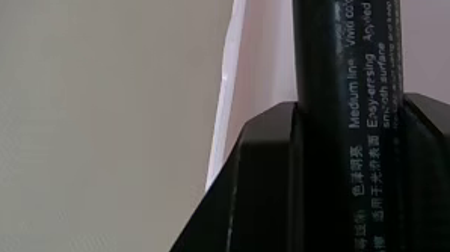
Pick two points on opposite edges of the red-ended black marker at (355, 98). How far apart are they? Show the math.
True span: about 1.6 cm
Edges: (298, 101), (402, 97)
Apparent span = sqrt((402 - 298)^2 + (101 - 97)^2) = 104 px
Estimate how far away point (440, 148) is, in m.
0.074
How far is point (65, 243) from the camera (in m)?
0.145
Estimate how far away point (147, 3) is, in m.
0.179
